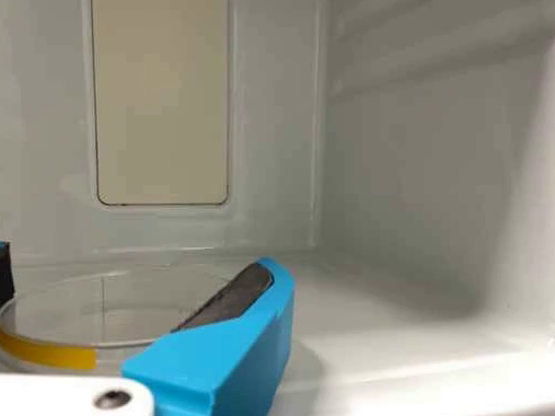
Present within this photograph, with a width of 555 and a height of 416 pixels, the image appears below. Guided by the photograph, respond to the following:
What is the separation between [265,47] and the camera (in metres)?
0.34

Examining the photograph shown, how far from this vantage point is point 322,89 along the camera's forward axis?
1.167 ft

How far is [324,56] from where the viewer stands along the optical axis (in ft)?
1.16

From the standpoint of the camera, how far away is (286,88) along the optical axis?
0.35 m
